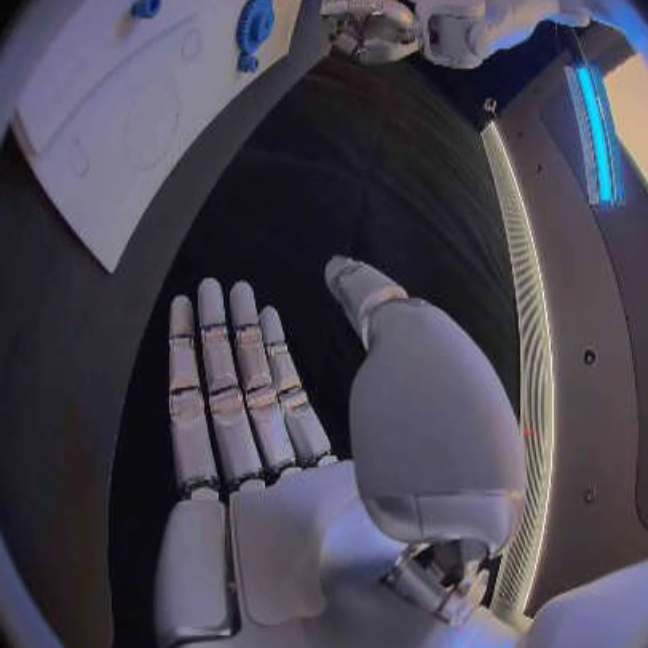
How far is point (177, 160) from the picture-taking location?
17.4cm

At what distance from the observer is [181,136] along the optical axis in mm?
160

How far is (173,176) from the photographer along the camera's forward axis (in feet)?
0.586

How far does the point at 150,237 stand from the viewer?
0.598 feet
